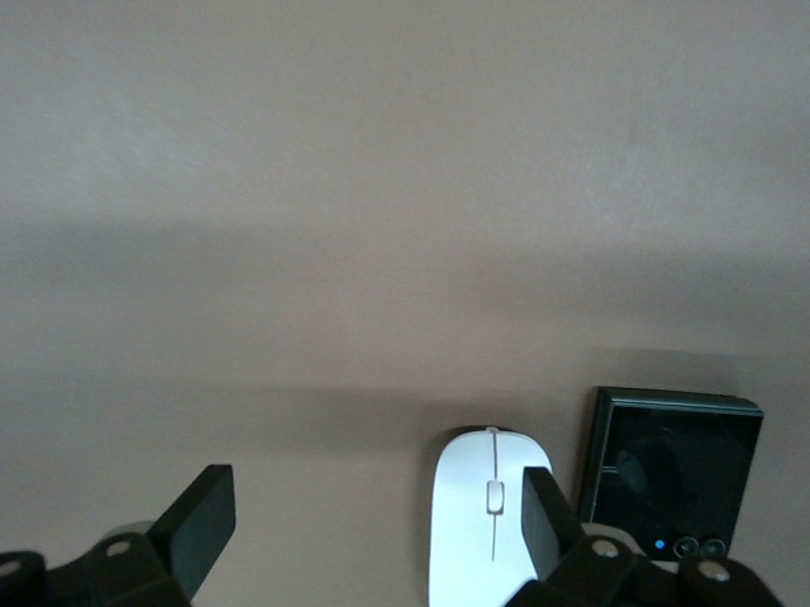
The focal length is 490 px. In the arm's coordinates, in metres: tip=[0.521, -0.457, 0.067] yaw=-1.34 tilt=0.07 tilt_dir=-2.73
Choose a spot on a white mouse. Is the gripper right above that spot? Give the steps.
White mouse: at (480, 525)
Where the gripper would land: (385, 414)
Gap right in the image ~ 0.042 m
Gap up in the image ~ -0.047 m
Image right, in the arm's axes = (cos(yaw), sin(yaw)) = (cos(-1.34), sin(-1.34)) = (0.229, -0.973)
Image up, in the arm's axes = (-sin(yaw), cos(yaw)) = (0.973, 0.229)
Move = gap right * image right + gap up * image up = 0.042 * (0.229, -0.973) + (-0.047) * (0.973, 0.229) = (-0.036, -0.052) m
New position = tip + move = (0.521, -0.457) + (-0.036, -0.052) = (0.485, -0.509) m
Distance to move = sqrt((-0.036)**2 + (-0.052)**2) = 0.063 m
Lined up (within 0.02 m)? 0.063 >= 0.02, so no
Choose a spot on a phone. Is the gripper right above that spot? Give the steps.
Phone: at (671, 473)
Where the gripper would land: (385, 414)
Gap right in the image ~ 0.134 m
Gap up in the image ~ -0.029 m
Image right, in the arm's axes = (cos(yaw), sin(yaw)) = (cos(-1.34), sin(-1.34)) = (0.229, -0.973)
Image up, in the arm's axes = (-sin(yaw), cos(yaw)) = (0.973, 0.229)
Move = gap right * image right + gap up * image up = 0.134 * (0.229, -0.973) + (-0.029) * (0.973, 0.229) = (0.002, -0.137) m
New position = tip + move = (0.521, -0.457) + (0.002, -0.137) = (0.523, -0.594) m
Distance to move = sqrt(0.002**2 + (-0.137)**2) = 0.137 m
Lined up (within 0.02 m)? 0.137 >= 0.02, so no
